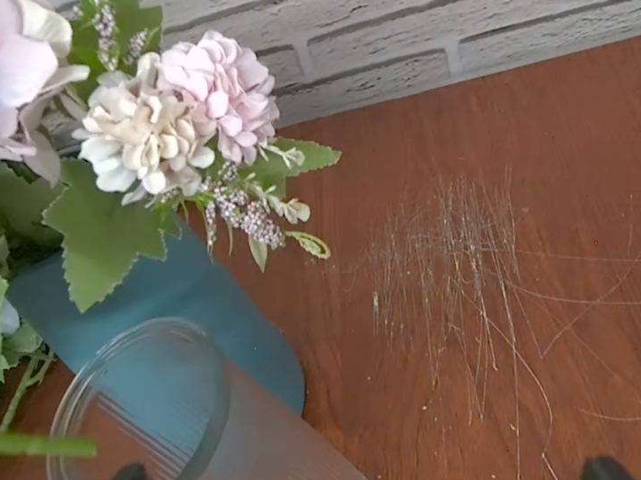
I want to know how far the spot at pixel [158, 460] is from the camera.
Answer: 25.5 centimeters
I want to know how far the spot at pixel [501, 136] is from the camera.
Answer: 49.7 centimeters
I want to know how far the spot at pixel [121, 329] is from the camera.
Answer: 28.5 centimeters
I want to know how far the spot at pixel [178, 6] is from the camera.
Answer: 52.9 centimeters
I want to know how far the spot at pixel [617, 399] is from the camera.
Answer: 36.1 centimeters
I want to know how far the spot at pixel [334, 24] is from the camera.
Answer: 54.1 centimeters
